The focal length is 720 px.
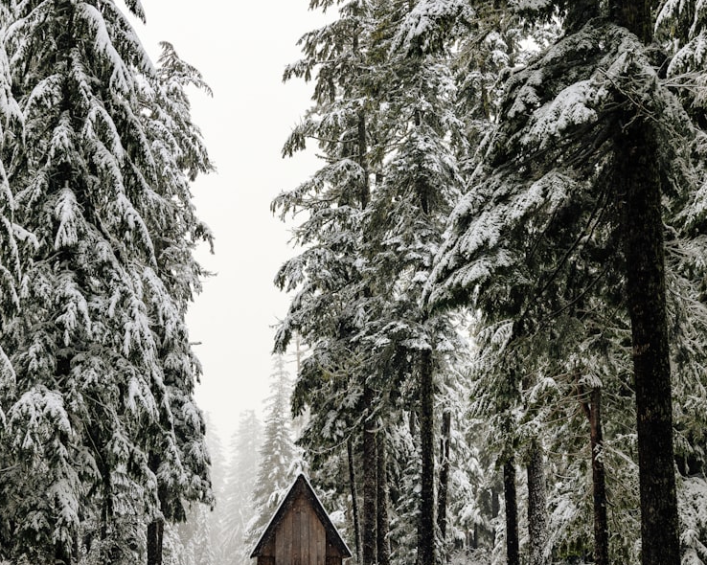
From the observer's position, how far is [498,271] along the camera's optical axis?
10.3 meters

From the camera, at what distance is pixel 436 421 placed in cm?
2611

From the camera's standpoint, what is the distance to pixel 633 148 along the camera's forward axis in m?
10.3

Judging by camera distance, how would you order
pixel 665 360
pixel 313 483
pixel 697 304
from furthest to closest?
pixel 313 483 > pixel 697 304 > pixel 665 360

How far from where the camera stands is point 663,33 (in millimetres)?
12083

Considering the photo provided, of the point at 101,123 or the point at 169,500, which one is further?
the point at 169,500

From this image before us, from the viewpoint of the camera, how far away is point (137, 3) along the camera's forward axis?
15.8m

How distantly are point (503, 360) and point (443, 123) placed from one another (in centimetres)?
1095

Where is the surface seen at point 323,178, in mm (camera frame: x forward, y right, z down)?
(24720, -1049, -3571)

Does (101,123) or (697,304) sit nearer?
(697,304)

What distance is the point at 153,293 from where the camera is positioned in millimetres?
16803

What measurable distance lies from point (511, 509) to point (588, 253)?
13.3 meters

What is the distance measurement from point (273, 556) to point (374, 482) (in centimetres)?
479

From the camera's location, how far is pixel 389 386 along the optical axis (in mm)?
21221

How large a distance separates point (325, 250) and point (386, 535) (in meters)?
11.2

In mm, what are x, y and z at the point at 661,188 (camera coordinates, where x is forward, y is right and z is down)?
(11667, 4821, -1481)

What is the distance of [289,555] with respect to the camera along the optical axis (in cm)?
2451

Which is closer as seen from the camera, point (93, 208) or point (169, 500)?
point (93, 208)

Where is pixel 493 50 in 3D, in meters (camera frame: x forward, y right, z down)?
(21.73, 4.15, -6.90)

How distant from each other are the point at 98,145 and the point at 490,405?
9.73 meters

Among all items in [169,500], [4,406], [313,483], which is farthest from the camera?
[313,483]

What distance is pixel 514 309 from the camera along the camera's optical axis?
11292 millimetres

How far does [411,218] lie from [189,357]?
9.48 m
